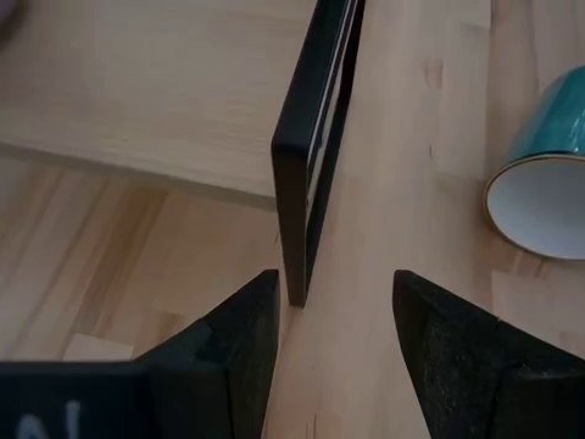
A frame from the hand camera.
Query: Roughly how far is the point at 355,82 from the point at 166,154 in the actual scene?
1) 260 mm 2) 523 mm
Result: 1
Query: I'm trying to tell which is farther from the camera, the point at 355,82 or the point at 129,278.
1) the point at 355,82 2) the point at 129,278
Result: 1
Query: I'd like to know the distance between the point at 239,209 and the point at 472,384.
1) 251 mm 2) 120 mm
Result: 1
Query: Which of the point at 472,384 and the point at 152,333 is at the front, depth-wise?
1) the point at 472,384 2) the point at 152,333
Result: 1
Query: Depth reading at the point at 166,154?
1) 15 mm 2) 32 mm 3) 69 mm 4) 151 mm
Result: 4
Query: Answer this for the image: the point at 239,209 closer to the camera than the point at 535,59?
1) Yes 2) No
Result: 1
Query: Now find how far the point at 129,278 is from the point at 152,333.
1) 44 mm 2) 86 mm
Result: 1
